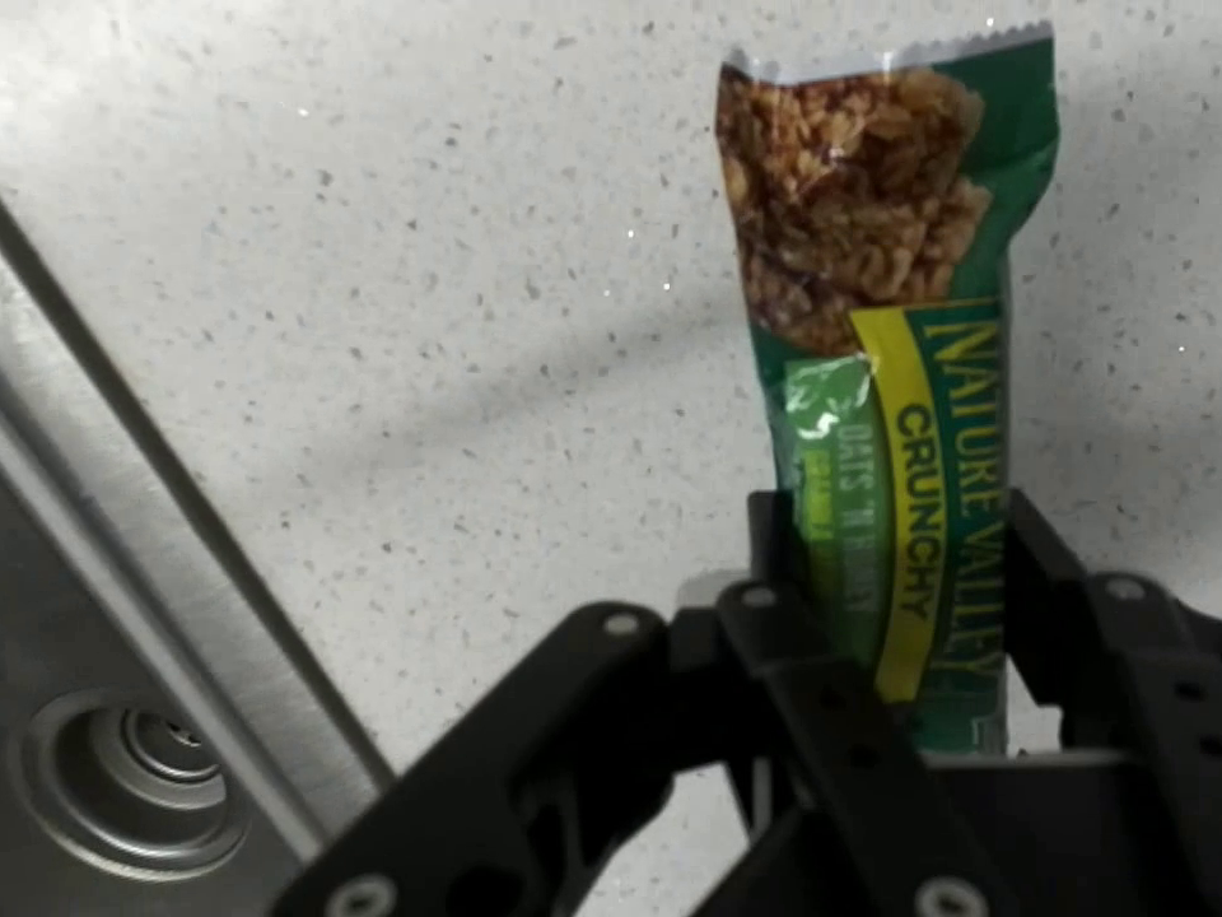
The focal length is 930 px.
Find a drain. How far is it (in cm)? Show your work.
Position in the image: (125, 787)
Opposite edges: (23, 737), (237, 844)
Apparent span = √((237 - 23)² + (844 - 737)²) = 239 px
Physical span ≈ 11.4 cm
Distance from the camera = focal length × physical span / apparent span = 930 × 11.4 / 239 = 44.4 cm
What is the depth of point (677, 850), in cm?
29.0
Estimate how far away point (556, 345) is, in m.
0.229
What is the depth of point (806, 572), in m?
0.148
